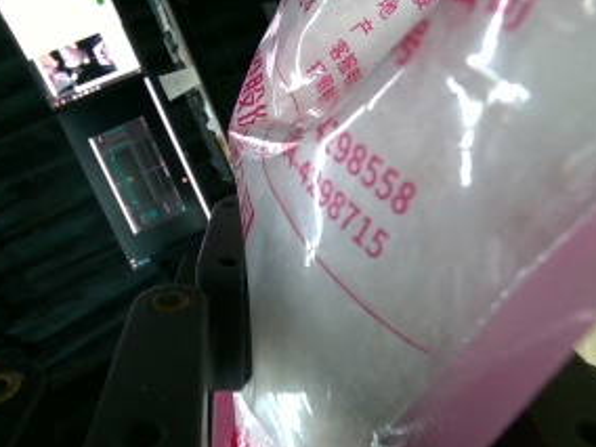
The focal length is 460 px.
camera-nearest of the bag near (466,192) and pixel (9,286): bag near (466,192)
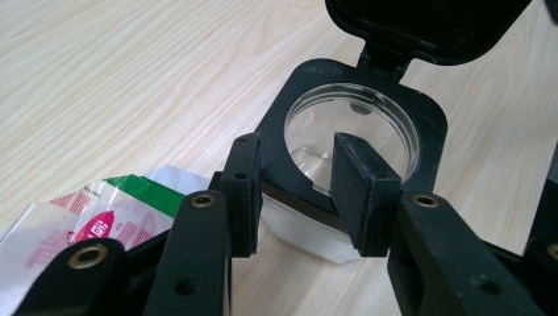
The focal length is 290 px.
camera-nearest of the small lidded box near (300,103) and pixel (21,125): small lidded box near (300,103)
